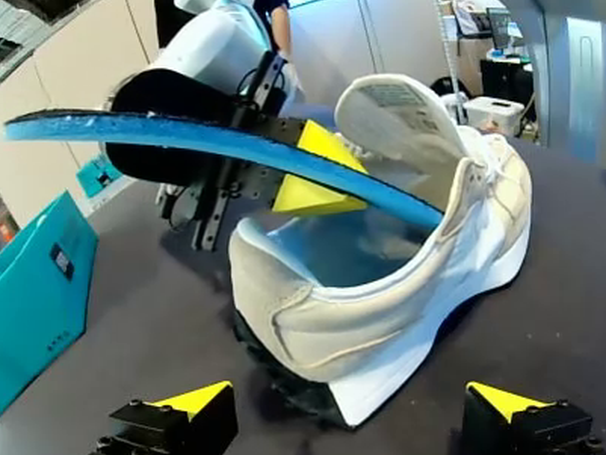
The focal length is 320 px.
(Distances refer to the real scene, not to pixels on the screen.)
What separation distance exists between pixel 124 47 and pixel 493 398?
2412mm

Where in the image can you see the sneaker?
(384, 260)

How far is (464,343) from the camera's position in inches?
7.07

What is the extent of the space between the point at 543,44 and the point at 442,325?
0.711 meters

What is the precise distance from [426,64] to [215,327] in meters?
2.922

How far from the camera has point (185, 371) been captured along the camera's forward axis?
9.53 inches

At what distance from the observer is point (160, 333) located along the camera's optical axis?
29.2 cm

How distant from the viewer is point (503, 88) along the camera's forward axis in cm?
195.2

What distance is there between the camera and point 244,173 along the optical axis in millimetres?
188

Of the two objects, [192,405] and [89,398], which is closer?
[192,405]

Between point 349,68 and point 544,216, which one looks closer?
point 544,216

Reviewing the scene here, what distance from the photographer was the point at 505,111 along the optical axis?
5.884 feet

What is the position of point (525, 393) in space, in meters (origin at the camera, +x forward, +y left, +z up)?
(0.135, -0.128, -0.095)

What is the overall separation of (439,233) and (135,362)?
0.299 meters

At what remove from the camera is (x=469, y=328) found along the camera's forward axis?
187 millimetres

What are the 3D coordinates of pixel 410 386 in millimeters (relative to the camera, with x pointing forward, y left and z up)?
(171, -64, -97)

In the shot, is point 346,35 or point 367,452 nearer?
point 367,452

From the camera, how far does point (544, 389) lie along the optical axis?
0.130 meters
